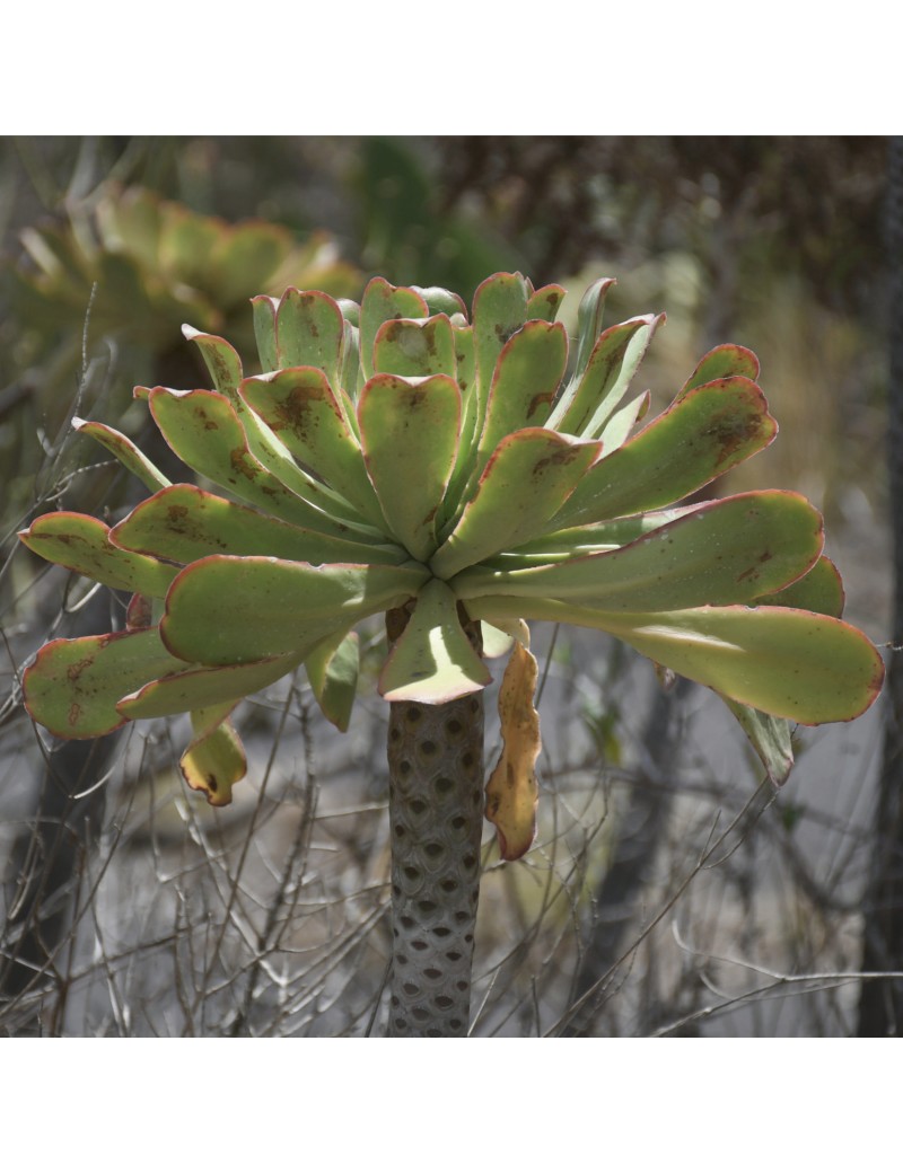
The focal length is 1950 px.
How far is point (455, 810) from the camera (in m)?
0.742
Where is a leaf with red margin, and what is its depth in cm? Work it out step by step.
Pixel: (737, 653)
Edges: (466, 605), (882, 681)
Apparent size = √((882 - 466)² + (681 - 605)²) = 423 px
True size ≈ 15.5 cm
Depth = focal length · true size / apparent size = 1950 · 15.5 / 423 = 71.5 cm
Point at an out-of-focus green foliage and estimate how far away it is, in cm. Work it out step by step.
Pixel: (160, 271)
Edges: (17, 283), (352, 266)
Apparent size = √((352 - 17)² + (283 - 266)²) = 335 px
True size ≈ 27.2 cm
Depth = focal length · true size / apparent size = 1950 · 27.2 / 335 = 158.3 cm
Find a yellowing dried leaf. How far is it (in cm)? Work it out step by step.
Pixel: (517, 760)
Edges: (513, 858), (522, 645)
Apparent size = √((522 - 513)² + (858 - 645)²) = 213 px
True size ≈ 8.3 cm
Depth = focal length · true size / apparent size = 1950 · 8.3 / 213 = 76.0 cm
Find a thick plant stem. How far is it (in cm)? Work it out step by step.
Pixel: (432, 855)
Edges: (404, 613), (432, 1034)
Apparent size = √((432 - 404)² + (1034 - 613)²) = 422 px
True size ≈ 16.2 cm
Depth = focal length · true size / apparent size = 1950 · 16.2 / 422 = 74.9 cm
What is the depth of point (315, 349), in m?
0.781
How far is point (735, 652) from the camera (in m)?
0.717
